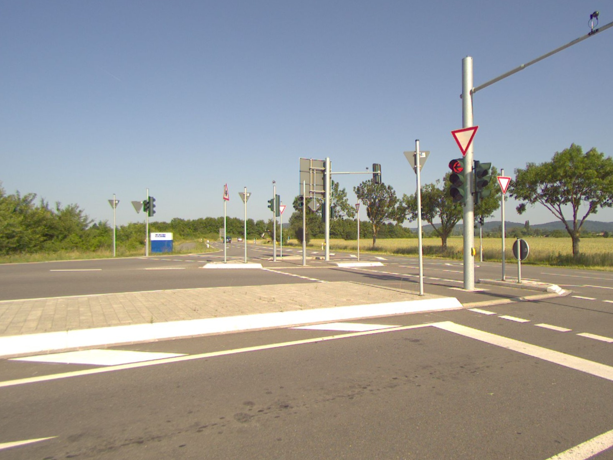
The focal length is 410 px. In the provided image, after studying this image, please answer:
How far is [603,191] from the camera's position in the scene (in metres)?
32.8

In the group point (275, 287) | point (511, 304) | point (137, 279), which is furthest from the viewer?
point (137, 279)

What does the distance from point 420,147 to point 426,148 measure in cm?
13

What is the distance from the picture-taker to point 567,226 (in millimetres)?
33365

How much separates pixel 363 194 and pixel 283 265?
45189mm

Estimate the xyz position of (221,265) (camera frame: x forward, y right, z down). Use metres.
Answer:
(16.63, -3.39, 1.36)

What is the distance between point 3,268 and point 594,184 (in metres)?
35.4

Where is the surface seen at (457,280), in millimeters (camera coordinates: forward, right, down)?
(12311, 4563, 1458)

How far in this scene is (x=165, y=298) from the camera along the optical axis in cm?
754

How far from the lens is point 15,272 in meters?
12.0

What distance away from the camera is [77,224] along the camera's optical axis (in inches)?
1475

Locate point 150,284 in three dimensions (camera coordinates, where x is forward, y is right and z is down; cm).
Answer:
(1058, -396, 133)

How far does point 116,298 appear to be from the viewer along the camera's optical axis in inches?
290

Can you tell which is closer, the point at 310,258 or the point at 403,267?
the point at 403,267

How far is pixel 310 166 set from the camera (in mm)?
25121

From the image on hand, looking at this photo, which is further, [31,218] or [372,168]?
[31,218]

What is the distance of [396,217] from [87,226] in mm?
35276

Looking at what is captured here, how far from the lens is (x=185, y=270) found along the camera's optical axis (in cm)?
1397

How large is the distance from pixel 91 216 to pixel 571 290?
1501 inches

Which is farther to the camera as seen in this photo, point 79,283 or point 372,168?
point 372,168

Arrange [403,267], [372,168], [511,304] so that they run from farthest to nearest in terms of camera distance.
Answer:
1. [372,168]
2. [403,267]
3. [511,304]

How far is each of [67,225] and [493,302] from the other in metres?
37.1

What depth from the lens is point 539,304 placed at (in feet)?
27.2
